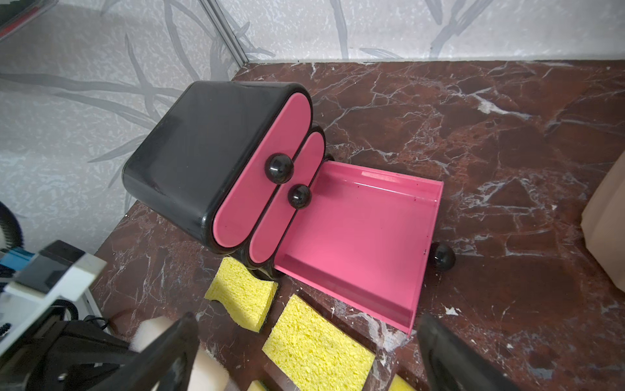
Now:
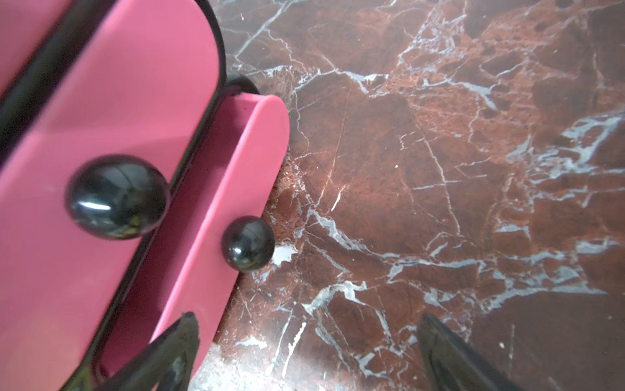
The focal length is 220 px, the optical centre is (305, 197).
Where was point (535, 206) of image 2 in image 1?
[460, 219]
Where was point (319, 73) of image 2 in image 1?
[363, 149]
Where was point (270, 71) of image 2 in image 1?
[337, 146]
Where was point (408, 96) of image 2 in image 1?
[407, 165]
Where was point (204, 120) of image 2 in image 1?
[316, 172]
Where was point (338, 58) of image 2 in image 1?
[373, 142]
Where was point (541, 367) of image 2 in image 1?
[451, 283]
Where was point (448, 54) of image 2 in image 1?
[429, 145]
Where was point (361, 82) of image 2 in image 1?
[384, 156]
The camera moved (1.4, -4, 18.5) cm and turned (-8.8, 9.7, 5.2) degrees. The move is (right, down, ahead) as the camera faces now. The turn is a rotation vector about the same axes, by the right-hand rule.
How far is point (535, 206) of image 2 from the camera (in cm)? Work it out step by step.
In image 1: (460, 219)
Lens distortion: small
Without the rotation = (460, 219) rotated by (8.8, -9.7, -5.2) degrees = (410, 173)
Shift in x = 410 − 535 = -125 px
Pixels from centre = 410 − 305 = 105 px
Depth = (focal length × move right − pixels from centre × move ahead) / shift = (220 × 1.4 − 105 × 18.5) / (-125) = (308 − 1942.5) / (-125) = -1634.5 / (-125) = 13.1 cm
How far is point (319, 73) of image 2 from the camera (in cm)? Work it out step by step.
In image 1: (363, 149)
Lens distortion: small, but non-square pixels can throw off triangulation
Estimated depth ≈ 19.9 cm
